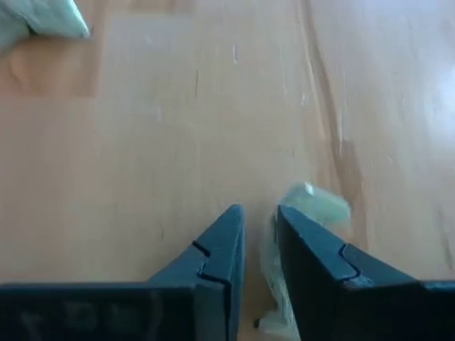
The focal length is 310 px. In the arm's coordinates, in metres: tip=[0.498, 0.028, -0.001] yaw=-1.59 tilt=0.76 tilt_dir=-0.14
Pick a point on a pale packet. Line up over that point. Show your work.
Pale packet: at (311, 206)
Where the gripper would land: (263, 227)
Error right in the image: about 0.018 m
Error up in the image: about 0.007 m
Image right, in the arm's axes = (cos(yaw), sin(yaw)) = (cos(-1.59), sin(-1.59)) = (-0.019, -1.000)
Image up, in the arm's axes = (-sin(yaw), cos(yaw)) = (1.000, -0.019)
Move = error right * image right + error up * image up = 0.018 * (-0.019, -1.000) + 0.007 * (1.000, -0.019) = (0.007, -0.018) m
New position = tip + move = (0.498, 0.028) + (0.007, -0.018) = (0.505, 0.010) m
Length of the move = sqrt(0.007^2 + (-0.018)^2) = 0.019 m
Lined up before moving (within 0.02 m)? 0.019 < 0.02, so yes
